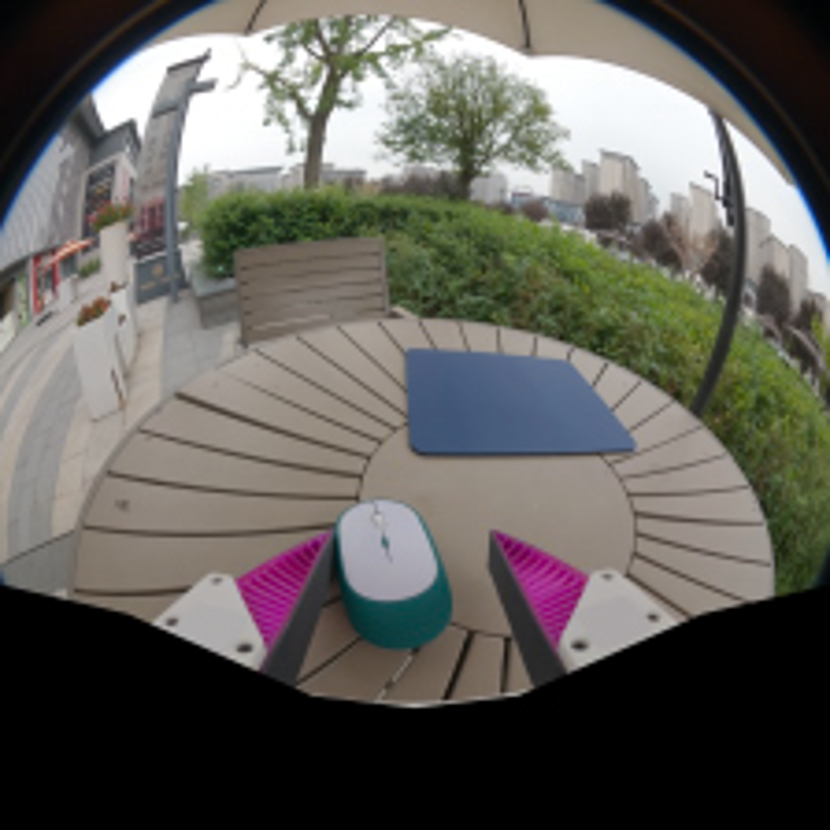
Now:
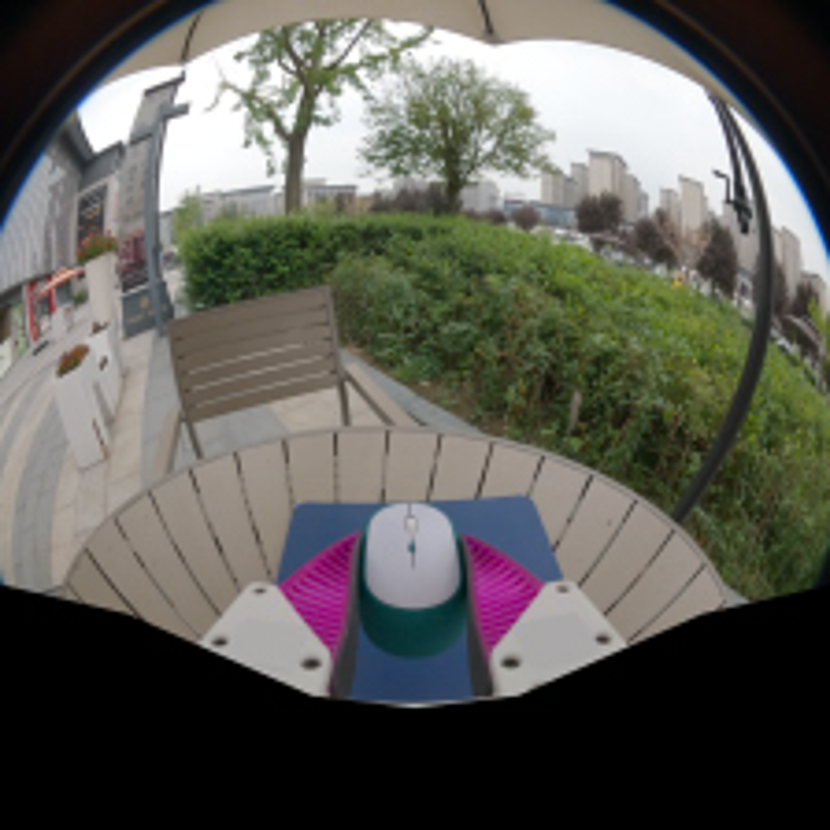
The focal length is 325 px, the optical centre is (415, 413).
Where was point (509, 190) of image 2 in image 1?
[518, 184]
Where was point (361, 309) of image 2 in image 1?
hidden
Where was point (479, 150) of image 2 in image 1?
[494, 142]
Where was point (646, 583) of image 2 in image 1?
[660, 422]
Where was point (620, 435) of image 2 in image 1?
hidden
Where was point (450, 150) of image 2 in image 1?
[465, 140]
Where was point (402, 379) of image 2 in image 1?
hidden
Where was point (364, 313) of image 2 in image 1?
hidden
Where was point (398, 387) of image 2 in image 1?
hidden
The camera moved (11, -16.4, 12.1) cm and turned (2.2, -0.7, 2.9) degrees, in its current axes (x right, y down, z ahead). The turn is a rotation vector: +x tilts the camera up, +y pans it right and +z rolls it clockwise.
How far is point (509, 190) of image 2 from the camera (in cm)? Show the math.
Match in image 1: (518, 184)
Lens distortion: too large to triangulate
Estimated depth ≈ 418.0 cm
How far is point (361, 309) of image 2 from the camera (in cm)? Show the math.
Match in image 1: hidden, so can't triangulate
Estimated depth ≈ 233.9 cm
